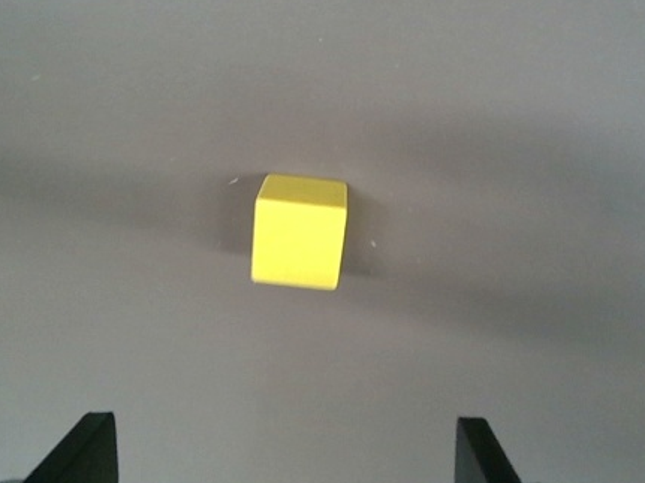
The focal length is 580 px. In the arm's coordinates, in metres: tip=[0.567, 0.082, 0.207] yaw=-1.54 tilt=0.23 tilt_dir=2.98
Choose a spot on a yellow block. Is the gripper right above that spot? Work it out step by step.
Yellow block: pixel (301, 211)
Going straight down, the gripper lands at: (319, 230)
Offset right in the picture ≈ -0.010 m
Offset up in the picture ≈ 0.011 m
Picture right, in the arm's axes = (cos(yaw), sin(yaw)) = (cos(-1.54), sin(-1.54)) = (0.031, -1.000)
Picture up, in the arm's axes = (-sin(yaw), cos(yaw)) = (1.000, 0.031)
Move = offset right · picture right + offset up · picture up = -0.010 · (0.031, -1.000) + 0.011 · (1.000, 0.031) = (0.011, 0.010) m
New position = tip + move = (0.567, 0.082) + (0.011, 0.010) = (0.578, 0.092) m
Distance to move = √(0.011² + 0.010²) = 0.015 m
Lined up (within 0.02 m)? 0.015 < 0.02, so yes
